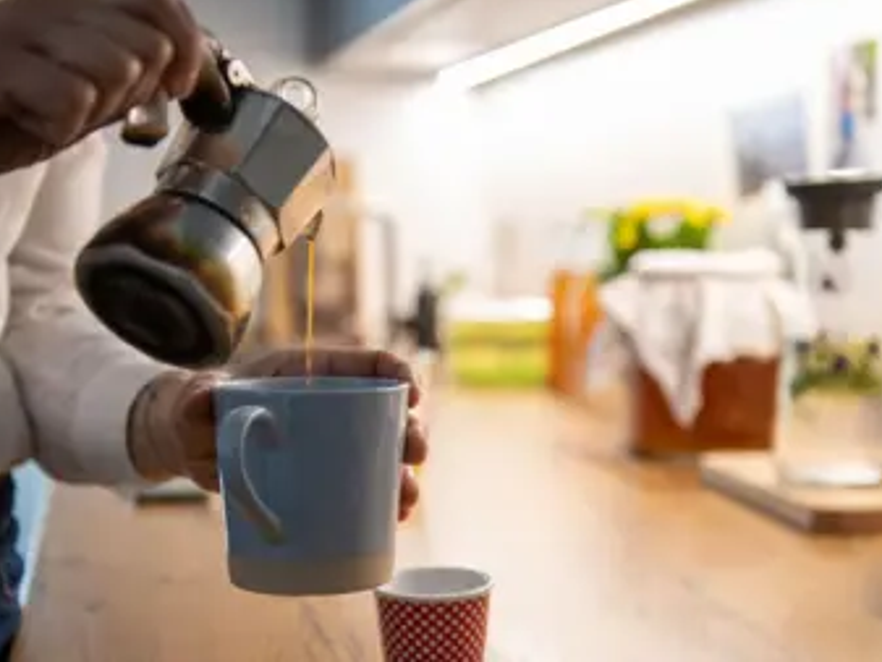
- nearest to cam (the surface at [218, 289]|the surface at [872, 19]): surface at [218, 289]
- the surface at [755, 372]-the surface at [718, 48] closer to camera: surface at [755, 372]
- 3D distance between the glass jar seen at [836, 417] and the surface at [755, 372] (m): 0.2
